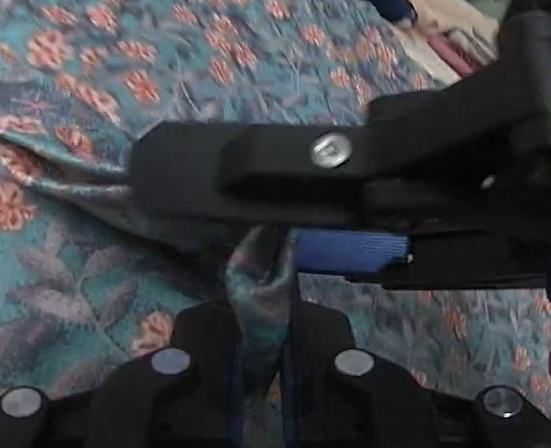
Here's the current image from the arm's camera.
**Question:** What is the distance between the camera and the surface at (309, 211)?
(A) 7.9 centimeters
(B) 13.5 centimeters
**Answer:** A

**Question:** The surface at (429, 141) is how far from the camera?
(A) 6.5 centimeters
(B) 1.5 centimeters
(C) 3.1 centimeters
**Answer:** A

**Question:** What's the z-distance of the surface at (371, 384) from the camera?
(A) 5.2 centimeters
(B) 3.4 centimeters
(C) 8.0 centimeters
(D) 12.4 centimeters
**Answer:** C

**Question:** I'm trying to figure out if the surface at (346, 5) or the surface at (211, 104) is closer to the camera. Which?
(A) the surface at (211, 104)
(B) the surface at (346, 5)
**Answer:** A

